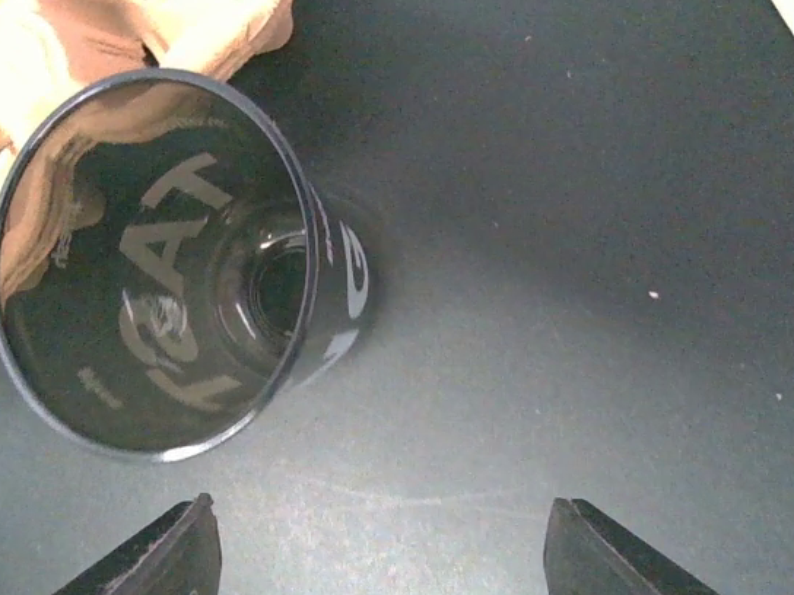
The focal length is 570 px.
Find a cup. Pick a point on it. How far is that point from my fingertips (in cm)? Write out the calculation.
Where the fingertips would meet: at (382, 530), depth ≈ 9.6 cm
Cup: at (184, 264), depth ≈ 19.3 cm
Ahead = object depth - fingertip depth = 19.3 - 9.6 = 9.7 cm
Right of the fingertips ≈ -6.4 cm
Down from the fingertips ≈ -5.6 cm
Straight-line distance = sqrt(ahead^2 + right^2 + down^2) = sqrt(9.7^2 + (-6.4)^2 + (-5.6)^2) = 12.9 cm
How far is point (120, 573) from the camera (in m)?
0.07
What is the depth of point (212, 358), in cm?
19.4
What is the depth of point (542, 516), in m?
0.19
